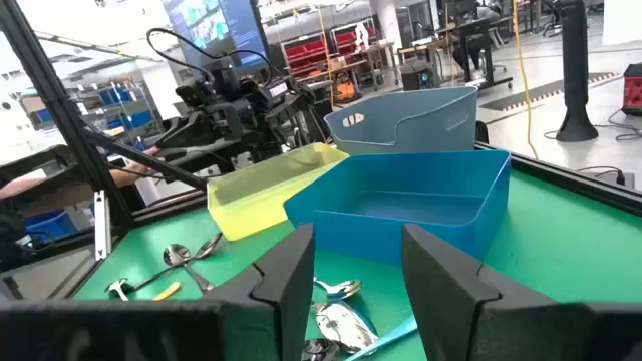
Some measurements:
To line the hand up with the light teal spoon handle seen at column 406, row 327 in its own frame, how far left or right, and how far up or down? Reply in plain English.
The in-plane displacement from the gripper axis to the light teal spoon handle seen at column 406, row 327 amounts to 0.06 m right and 0.17 m down.
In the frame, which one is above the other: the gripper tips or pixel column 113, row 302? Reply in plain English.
The gripper tips appear above pixel column 113, row 302 in the frame.
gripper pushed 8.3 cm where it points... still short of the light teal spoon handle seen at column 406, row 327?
yes
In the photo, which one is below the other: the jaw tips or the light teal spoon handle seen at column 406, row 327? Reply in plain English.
The light teal spoon handle seen at column 406, row 327 appears below the jaw tips in the photo.
